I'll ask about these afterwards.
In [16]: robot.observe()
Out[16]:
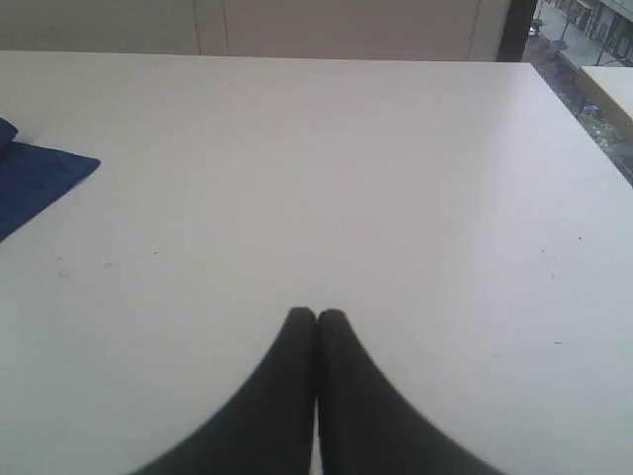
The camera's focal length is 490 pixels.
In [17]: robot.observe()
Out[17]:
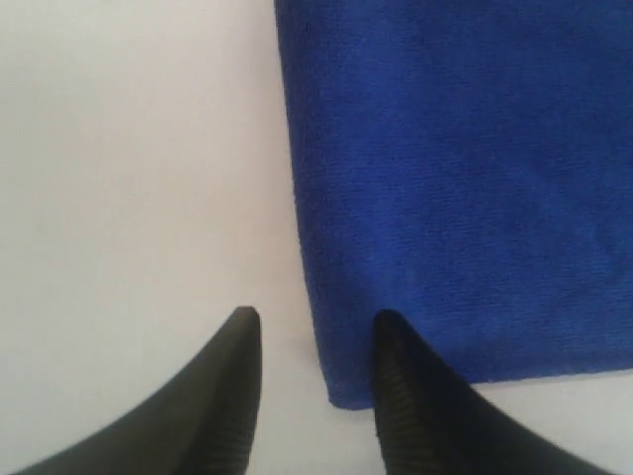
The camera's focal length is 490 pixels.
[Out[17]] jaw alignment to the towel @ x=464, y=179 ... 4.3 centimeters right, 3.3 centimeters up.
